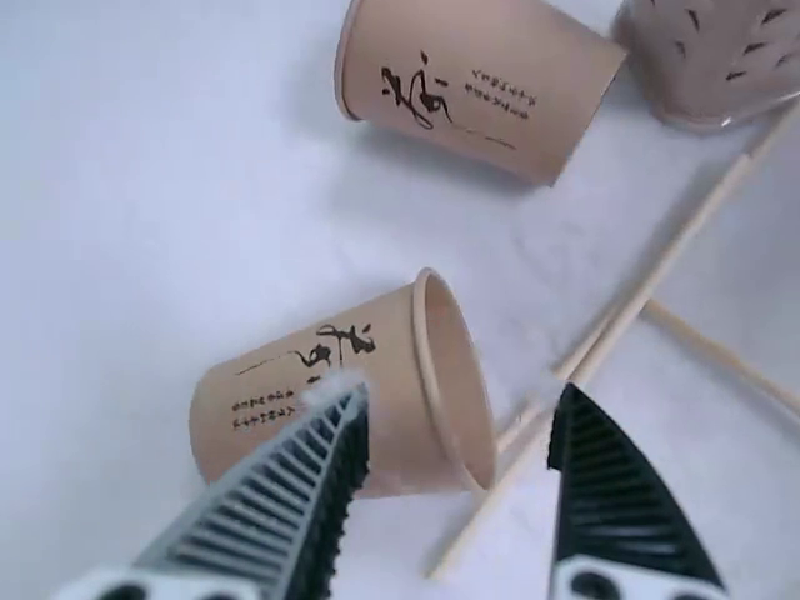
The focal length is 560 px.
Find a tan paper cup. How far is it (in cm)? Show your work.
Position in the image: (501, 81)
Opposite edges: (345, 24), (594, 111)
Span in the image = √((594 − 345)² + (111 − 24)²) = 264 px
Actual span ≈ 8.6 cm
Distance = focal length × actual span ÷ span in the image = 560 × 8.6 ÷ 264 = 18.2 cm
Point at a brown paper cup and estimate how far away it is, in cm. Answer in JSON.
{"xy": [406, 338], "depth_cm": 15.0}
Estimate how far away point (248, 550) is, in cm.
8.4
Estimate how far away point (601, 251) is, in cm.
21.8
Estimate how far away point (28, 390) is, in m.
0.26
